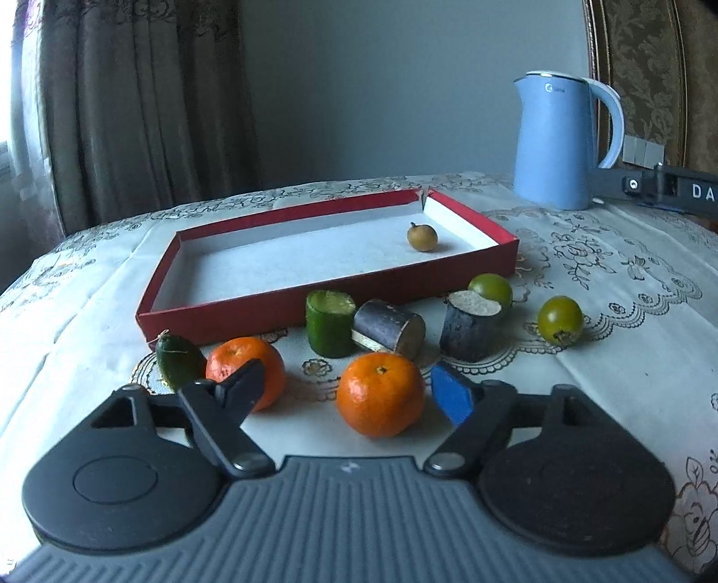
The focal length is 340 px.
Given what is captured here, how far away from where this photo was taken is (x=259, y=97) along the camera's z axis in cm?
111.6

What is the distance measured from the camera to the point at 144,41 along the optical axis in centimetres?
59.1

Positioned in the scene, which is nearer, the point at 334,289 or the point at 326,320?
the point at 326,320

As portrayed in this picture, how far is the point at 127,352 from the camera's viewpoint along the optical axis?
8.53 inches

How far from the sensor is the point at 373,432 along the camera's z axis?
0.149 metres

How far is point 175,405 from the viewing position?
86 millimetres

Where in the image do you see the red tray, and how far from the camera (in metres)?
[278,310], 0.223 metres

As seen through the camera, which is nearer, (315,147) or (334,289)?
(334,289)

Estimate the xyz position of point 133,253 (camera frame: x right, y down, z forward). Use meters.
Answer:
(-0.295, -0.042, 0.387)

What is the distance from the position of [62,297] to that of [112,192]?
1.526 ft

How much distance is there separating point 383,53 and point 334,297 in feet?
3.527

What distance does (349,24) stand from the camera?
0.903 m

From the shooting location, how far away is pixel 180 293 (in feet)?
0.943

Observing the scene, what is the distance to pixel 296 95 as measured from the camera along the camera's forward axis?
1.080 meters

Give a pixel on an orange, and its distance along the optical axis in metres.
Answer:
(380, 393), 0.146 metres

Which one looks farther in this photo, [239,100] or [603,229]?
[239,100]

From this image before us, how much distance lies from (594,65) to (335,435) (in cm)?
111.6

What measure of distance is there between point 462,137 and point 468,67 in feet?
0.826

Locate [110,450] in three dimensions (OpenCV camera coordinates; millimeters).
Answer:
(-53, 37, 53)
